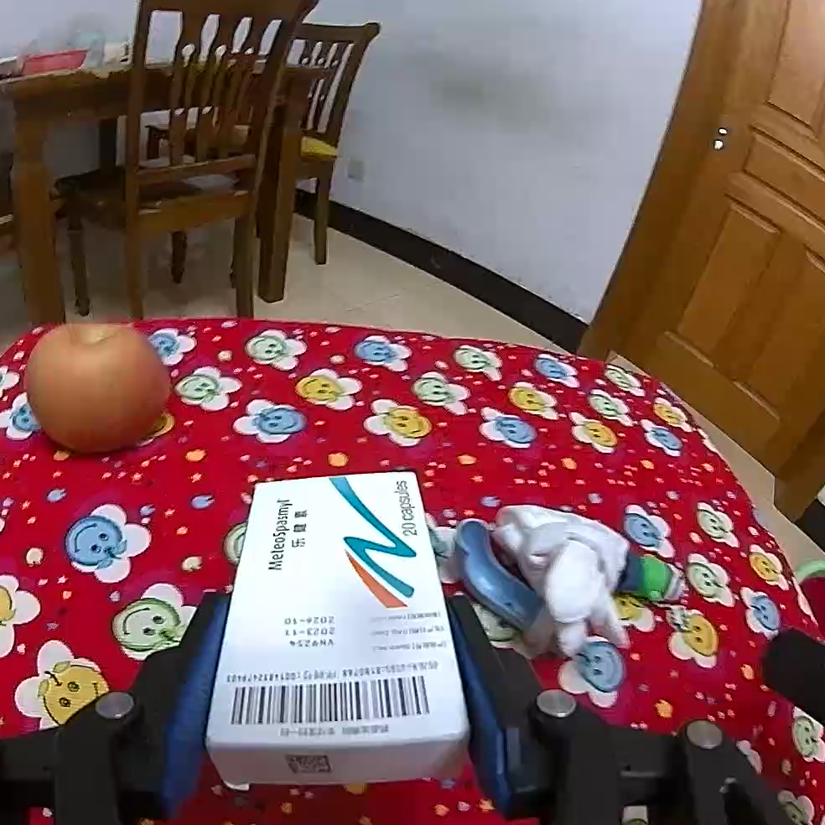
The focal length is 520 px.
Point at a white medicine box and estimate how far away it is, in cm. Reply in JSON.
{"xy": [337, 682], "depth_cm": 9.3}
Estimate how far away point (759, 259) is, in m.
1.157
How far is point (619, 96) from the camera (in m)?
1.067
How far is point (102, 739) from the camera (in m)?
0.064
